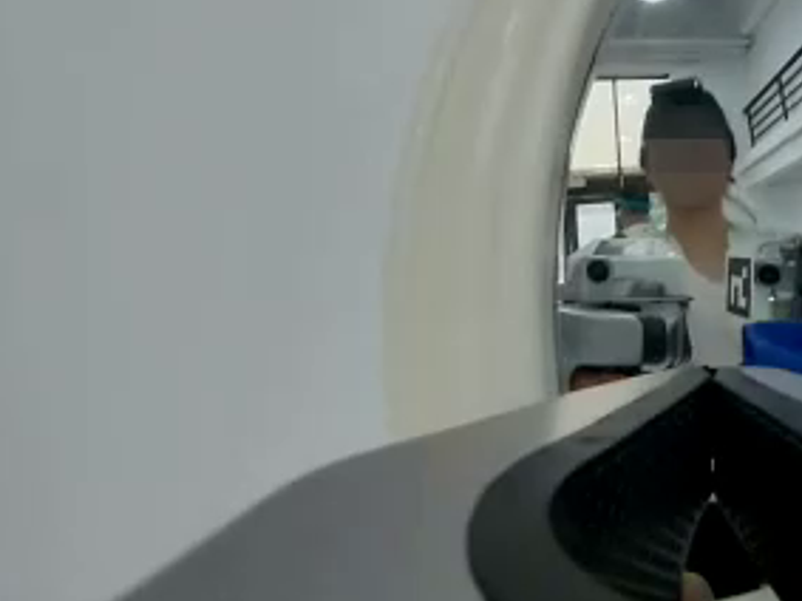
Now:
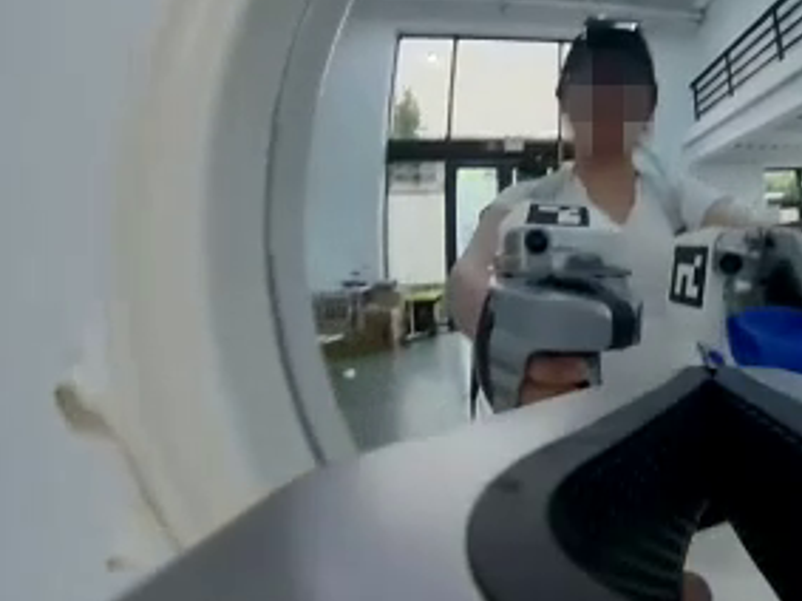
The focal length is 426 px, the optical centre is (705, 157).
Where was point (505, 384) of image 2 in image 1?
hidden
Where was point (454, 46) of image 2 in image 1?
hidden
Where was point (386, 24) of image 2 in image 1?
hidden
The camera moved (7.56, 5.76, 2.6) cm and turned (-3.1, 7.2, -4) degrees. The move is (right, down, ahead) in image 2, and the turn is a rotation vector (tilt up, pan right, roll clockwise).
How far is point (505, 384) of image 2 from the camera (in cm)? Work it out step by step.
Same point in image 1: hidden, so can't triangulate
Depth by eye ≈ 21.9 cm
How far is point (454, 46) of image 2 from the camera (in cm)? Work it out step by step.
Same point in image 1: hidden, so can't triangulate
Depth by eye ≈ 580.3 cm
